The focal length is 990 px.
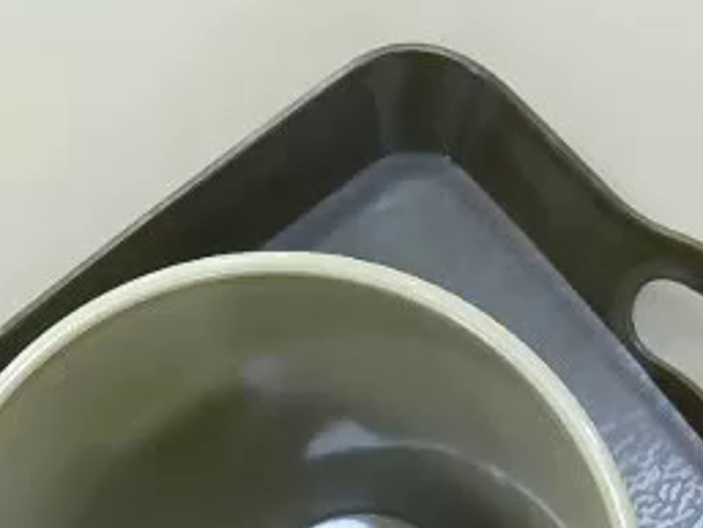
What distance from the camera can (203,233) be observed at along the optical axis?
0.286m

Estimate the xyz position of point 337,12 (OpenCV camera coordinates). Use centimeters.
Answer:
(-0.3, -8.3, 32.1)

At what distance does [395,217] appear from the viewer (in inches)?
11.62

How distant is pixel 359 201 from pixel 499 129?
4.7cm

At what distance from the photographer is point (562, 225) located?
290mm

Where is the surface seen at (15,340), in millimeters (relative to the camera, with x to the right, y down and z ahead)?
(-96, 21, 272)

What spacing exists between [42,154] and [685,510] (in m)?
0.221

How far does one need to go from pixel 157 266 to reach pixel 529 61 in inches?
5.37

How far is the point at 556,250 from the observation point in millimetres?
291

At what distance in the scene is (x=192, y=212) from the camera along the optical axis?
28.2 centimetres

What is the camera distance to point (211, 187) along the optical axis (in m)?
0.282

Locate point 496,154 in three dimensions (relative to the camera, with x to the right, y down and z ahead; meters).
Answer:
(0.044, -0.033, 0.297)

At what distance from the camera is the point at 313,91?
291mm

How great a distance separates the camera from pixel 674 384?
0.913ft

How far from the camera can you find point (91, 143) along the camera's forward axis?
0.987ft
